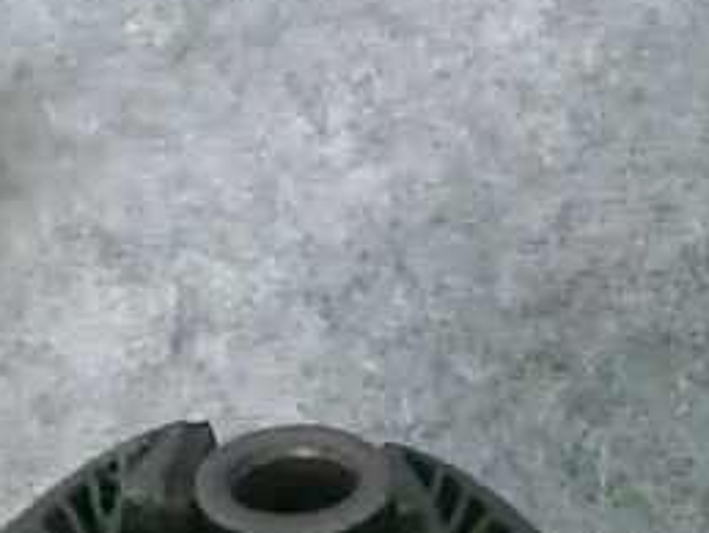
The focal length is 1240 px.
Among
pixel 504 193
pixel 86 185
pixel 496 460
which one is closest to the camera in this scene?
pixel 496 460

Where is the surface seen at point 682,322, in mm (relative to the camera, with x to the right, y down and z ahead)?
(61, 10, 228)

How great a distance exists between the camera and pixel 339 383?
0.236 meters

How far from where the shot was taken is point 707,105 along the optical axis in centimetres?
24.5

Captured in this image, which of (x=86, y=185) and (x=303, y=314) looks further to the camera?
(x=86, y=185)

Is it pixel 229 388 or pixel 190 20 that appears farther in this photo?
pixel 190 20

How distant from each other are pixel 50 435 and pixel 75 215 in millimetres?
48

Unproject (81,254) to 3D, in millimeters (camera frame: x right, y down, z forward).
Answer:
(-57, -3, 259)

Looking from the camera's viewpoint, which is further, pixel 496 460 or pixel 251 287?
pixel 251 287

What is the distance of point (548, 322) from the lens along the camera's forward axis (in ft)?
0.765

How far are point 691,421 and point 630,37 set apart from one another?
3.25 inches

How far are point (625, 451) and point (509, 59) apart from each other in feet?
0.284

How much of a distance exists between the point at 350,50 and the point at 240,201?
4.1cm

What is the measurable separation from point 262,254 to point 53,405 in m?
0.051

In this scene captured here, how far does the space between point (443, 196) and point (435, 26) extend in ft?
0.135

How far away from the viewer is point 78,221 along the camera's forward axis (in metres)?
0.263

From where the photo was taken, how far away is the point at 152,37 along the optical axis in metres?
0.279

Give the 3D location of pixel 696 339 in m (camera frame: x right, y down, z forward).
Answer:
(0.063, 0.013, 0.226)

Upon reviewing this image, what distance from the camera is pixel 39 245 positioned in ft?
0.860

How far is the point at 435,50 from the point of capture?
263 millimetres

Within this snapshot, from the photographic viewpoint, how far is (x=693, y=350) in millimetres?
225

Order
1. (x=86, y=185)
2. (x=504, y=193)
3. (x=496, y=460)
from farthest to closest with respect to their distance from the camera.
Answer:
(x=86, y=185) → (x=504, y=193) → (x=496, y=460)

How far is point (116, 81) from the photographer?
27.6 centimetres
